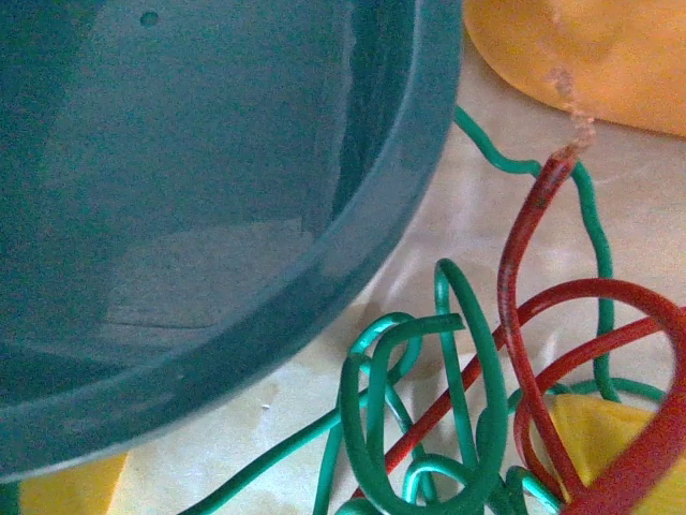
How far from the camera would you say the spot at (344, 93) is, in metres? About 0.118m.
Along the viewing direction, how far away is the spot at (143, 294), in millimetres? About 104mm.
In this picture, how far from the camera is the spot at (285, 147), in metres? About 0.115m.
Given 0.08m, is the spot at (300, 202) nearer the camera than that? No.
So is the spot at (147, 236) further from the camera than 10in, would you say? No.
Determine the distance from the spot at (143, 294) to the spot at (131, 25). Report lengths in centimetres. About 8.9cm.
